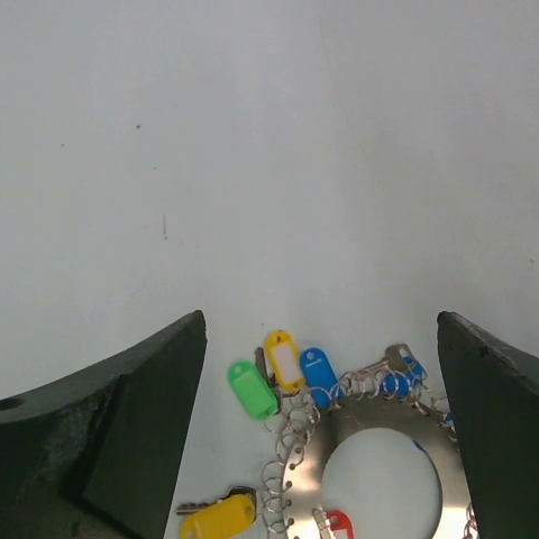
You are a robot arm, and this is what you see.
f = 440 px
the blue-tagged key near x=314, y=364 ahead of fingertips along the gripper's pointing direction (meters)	0.080
